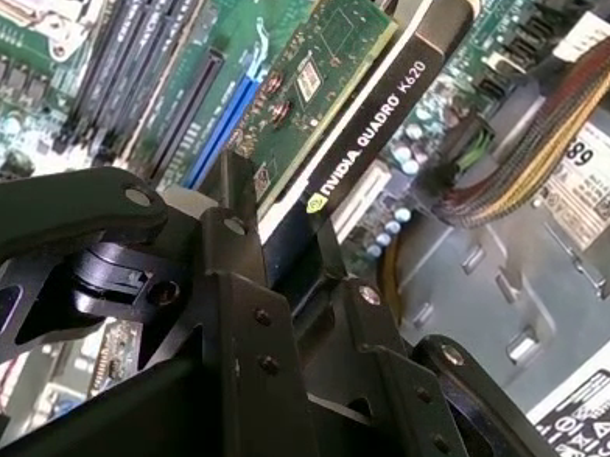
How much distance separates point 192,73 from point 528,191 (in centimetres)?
16.2

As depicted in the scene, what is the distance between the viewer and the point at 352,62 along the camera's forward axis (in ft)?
0.43

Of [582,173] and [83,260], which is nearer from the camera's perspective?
[83,260]

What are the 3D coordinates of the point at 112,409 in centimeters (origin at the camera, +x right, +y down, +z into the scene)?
(-2.3, 2.2, 7.1)

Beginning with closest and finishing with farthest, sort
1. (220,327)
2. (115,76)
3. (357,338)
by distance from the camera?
(220,327), (357,338), (115,76)

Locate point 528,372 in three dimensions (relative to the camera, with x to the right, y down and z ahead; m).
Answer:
(0.083, 0.054, 0.239)

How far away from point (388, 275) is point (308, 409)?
269 mm

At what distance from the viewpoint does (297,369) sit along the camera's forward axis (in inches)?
3.40

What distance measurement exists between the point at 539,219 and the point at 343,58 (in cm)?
16.5

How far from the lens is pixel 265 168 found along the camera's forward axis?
14.4cm

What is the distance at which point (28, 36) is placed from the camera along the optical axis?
28.1cm

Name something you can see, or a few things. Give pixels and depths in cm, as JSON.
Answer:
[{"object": "gpu", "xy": [344, 87], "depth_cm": 12.8}]

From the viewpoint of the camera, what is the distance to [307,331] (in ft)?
0.43

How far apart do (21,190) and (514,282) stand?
0.726 feet

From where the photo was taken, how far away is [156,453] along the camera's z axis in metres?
0.07

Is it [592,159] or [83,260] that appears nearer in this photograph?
[83,260]

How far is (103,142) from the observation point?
1.008ft

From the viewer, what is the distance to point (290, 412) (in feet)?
0.25
